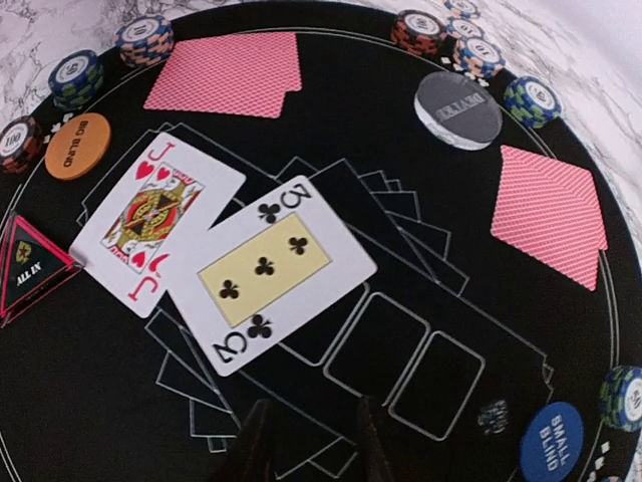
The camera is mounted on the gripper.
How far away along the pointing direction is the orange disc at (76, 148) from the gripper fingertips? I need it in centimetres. About 11.9 centimetres.
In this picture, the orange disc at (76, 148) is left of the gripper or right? Left.
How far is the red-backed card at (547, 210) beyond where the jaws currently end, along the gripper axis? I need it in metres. About 0.111 metres.
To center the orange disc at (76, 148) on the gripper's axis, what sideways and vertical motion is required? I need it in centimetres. Left 14.5 centimetres and up 6.1 centimetres.
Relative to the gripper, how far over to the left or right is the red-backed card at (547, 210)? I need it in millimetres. Right 148 millimetres.
